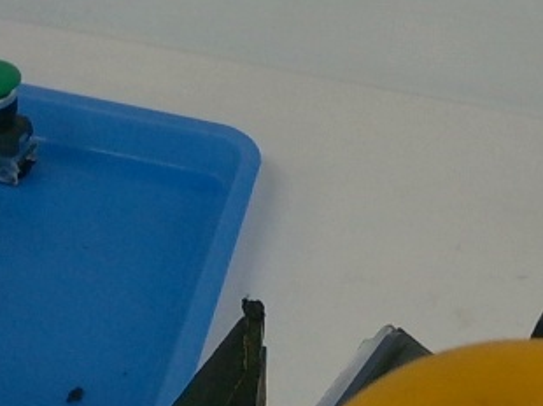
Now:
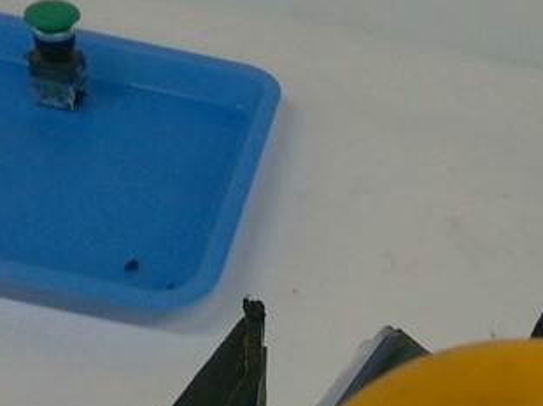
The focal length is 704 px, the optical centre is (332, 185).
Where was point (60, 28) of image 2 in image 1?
out of view
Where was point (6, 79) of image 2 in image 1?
out of view
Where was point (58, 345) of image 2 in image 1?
out of view
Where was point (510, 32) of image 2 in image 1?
[523, 69]
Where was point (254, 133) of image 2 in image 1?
[228, 215]
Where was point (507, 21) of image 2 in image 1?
[519, 58]
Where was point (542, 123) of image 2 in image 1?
out of view
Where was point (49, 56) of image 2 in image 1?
out of view
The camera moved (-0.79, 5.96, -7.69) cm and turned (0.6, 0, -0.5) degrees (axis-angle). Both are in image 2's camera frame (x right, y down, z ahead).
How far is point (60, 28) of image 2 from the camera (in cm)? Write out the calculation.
Match in image 1: out of view, so can't triangulate
Depth by eye ~ 48.8 cm
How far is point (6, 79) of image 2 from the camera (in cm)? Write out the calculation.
Match in image 1: out of view, so can't triangulate
Depth by eye ~ 55.0 cm
